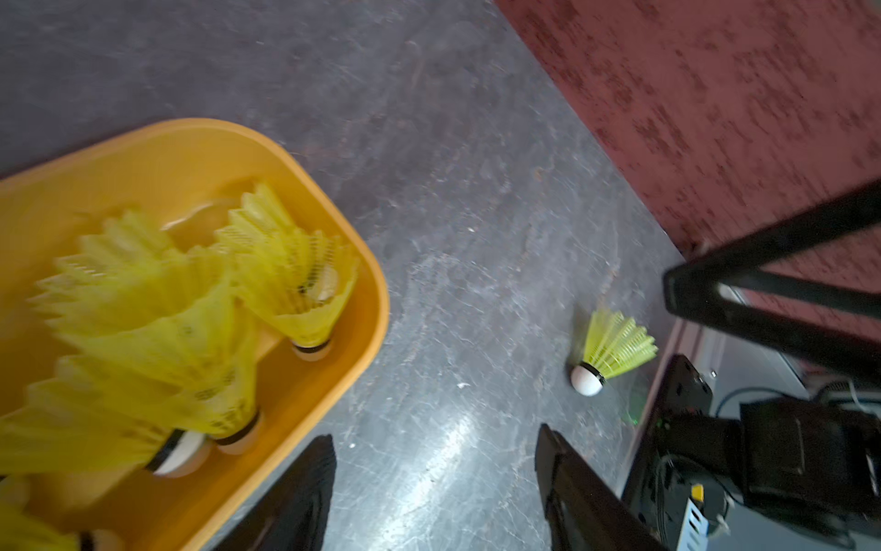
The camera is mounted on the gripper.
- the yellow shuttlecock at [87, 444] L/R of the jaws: left
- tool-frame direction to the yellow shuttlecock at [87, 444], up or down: down
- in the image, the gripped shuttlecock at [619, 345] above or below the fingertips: above
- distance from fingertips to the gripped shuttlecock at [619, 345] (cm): 26.7
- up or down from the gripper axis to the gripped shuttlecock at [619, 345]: down
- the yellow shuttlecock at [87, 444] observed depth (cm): 14.3
